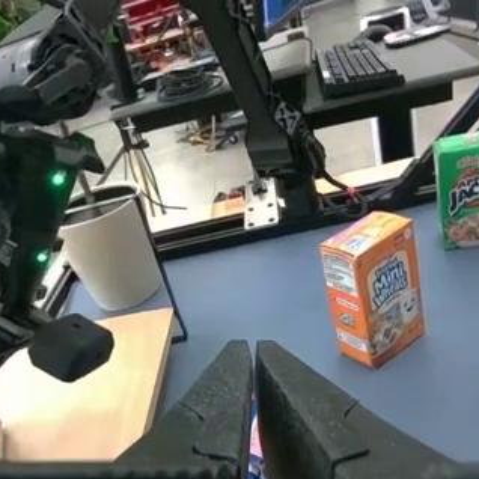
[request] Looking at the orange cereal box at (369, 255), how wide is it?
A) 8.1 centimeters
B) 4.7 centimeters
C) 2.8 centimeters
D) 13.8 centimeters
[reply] A
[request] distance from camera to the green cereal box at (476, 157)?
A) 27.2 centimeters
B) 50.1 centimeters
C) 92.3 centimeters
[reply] B
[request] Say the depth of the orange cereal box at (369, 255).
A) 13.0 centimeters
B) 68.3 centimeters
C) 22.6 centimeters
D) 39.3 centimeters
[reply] D
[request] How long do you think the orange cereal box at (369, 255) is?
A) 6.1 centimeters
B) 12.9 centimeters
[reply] B
